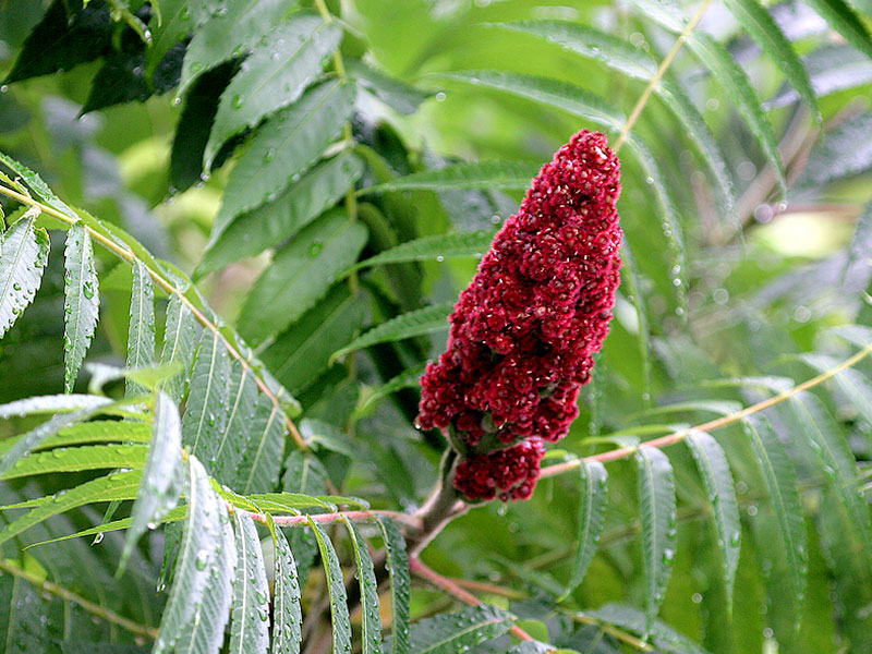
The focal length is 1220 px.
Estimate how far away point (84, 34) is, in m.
0.547
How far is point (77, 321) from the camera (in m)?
0.425
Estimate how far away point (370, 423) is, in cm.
65.9
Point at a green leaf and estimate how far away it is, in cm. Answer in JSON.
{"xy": [782, 497], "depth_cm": 53.6}
